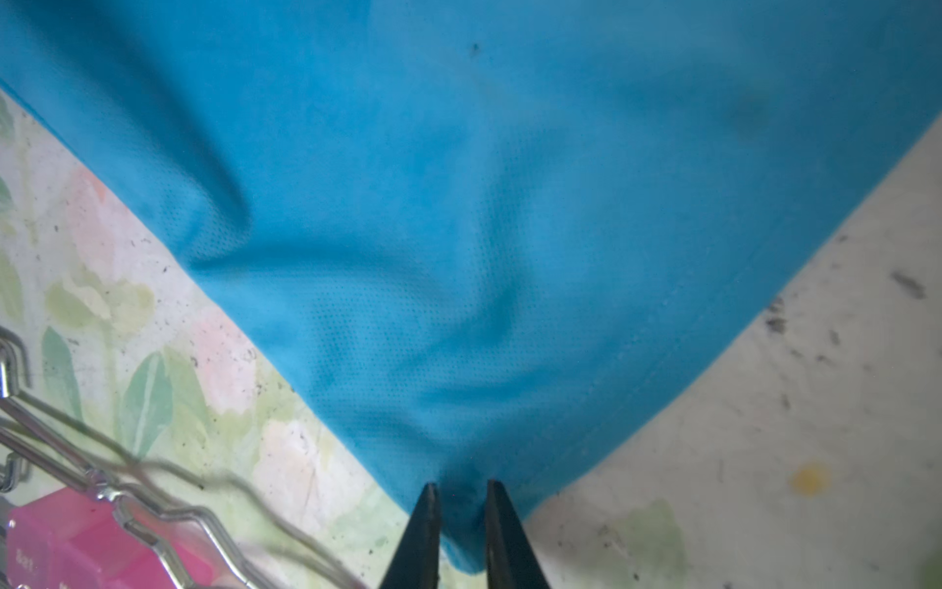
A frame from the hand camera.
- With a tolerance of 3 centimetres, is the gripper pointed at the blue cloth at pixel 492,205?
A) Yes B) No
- B
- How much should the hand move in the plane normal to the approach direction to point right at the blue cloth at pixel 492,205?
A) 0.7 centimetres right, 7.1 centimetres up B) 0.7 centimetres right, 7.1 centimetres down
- A
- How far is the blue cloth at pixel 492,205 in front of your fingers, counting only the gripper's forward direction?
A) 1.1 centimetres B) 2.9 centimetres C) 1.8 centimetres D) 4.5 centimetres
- B
